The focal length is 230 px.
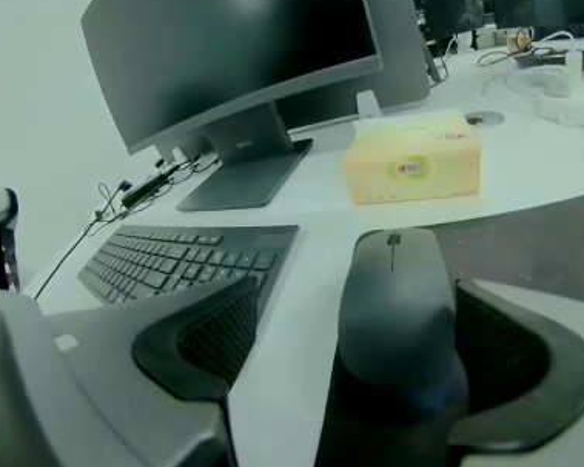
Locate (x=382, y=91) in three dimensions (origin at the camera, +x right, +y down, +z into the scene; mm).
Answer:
(158, -253, 343)

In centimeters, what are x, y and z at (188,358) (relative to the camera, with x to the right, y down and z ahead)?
(-2.9, 3.5, 6.5)

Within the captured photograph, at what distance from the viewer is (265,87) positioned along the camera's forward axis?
0.781ft

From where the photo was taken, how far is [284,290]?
7.58 inches

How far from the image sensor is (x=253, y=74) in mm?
233

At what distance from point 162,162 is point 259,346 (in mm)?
833

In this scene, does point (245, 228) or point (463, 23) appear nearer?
point (245, 228)

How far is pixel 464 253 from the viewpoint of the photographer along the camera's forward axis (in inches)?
5.34

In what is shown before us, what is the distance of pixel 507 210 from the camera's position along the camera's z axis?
0.446 feet

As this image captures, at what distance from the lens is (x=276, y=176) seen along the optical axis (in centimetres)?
33.5

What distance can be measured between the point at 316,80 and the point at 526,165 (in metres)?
0.24

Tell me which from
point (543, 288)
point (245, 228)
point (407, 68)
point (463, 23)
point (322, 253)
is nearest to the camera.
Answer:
point (543, 288)

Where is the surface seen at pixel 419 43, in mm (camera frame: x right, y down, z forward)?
(199, -304, 254)

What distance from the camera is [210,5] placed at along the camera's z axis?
0.19 m

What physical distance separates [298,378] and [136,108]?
1.550 feet

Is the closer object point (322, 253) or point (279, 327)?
point (279, 327)

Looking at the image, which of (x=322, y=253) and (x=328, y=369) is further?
(x=322, y=253)

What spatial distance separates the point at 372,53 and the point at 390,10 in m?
0.20

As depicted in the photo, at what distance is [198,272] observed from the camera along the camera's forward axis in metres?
0.23

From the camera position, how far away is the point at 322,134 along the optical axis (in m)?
0.41

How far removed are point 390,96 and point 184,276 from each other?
41.6cm

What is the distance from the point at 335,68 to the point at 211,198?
0.899 feet

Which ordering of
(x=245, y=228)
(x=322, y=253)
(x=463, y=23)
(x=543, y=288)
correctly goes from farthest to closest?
1. (x=463, y=23)
2. (x=245, y=228)
3. (x=322, y=253)
4. (x=543, y=288)
